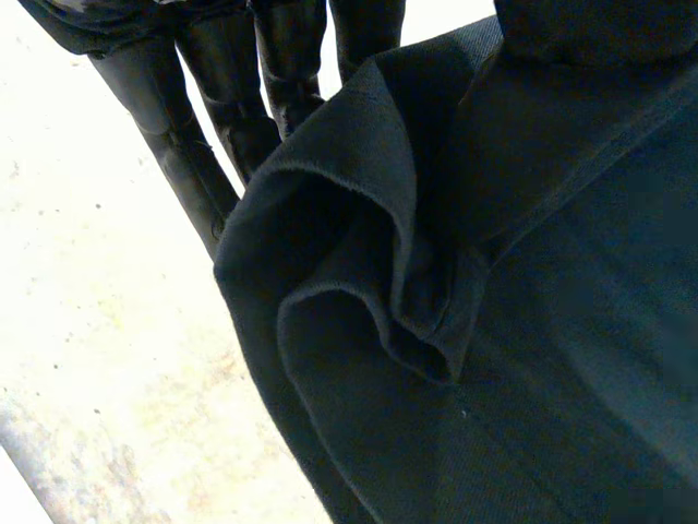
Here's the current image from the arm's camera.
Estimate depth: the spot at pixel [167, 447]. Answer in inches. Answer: It's about 25.4 inches away.
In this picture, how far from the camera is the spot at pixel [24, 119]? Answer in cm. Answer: 70.7 centimetres or so.
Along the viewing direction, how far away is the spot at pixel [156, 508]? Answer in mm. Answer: Around 629 millimetres.
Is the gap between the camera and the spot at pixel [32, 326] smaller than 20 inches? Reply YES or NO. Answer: NO
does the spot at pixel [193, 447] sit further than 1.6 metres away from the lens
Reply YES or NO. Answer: NO
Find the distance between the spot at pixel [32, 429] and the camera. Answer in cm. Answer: Depth: 62.5 centimetres.
